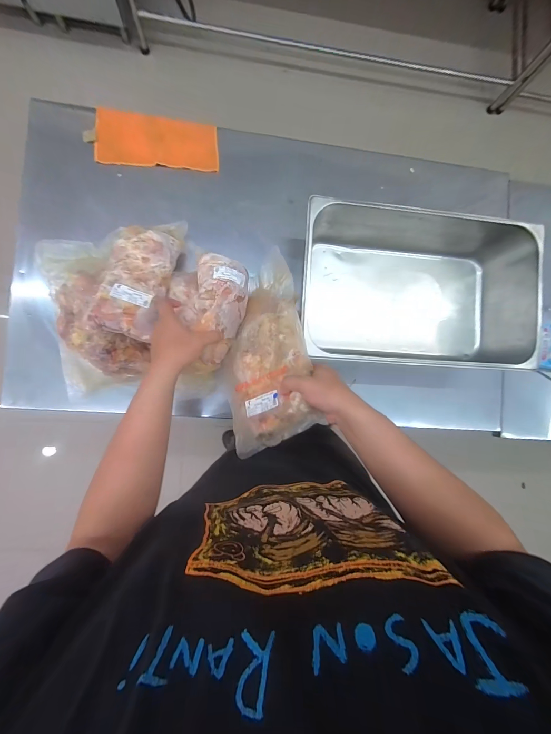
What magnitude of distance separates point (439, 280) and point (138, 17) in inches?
74.00

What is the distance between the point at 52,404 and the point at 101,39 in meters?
1.971

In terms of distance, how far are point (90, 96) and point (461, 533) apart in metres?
2.552

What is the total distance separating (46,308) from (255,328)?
494 mm

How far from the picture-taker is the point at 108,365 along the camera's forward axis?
0.650 meters

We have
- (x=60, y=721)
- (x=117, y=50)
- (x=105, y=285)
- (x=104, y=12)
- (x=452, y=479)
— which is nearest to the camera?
(x=60, y=721)

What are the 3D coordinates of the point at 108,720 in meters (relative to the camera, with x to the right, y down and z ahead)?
(-0.095, 0.202, 0.174)

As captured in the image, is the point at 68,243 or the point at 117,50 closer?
the point at 68,243

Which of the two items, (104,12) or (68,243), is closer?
(68,243)

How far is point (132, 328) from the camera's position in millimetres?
578

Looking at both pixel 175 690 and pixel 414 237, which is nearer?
pixel 175 690

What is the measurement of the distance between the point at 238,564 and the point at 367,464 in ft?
0.746

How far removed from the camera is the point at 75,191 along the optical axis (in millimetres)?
681

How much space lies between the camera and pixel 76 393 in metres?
0.667

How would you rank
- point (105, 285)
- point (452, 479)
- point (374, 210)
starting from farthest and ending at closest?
1. point (374, 210)
2. point (105, 285)
3. point (452, 479)

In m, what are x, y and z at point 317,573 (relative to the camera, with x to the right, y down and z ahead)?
(0.035, 0.170, 0.251)

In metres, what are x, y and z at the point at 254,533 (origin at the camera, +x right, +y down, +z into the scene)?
(-0.022, 0.178, 0.326)

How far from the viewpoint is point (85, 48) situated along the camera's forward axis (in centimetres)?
157.7

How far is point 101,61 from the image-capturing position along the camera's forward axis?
163.1 centimetres

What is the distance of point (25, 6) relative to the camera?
1.347m

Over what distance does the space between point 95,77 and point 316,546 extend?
246.9 centimetres

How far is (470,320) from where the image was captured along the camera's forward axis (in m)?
0.802

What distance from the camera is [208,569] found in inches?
9.97
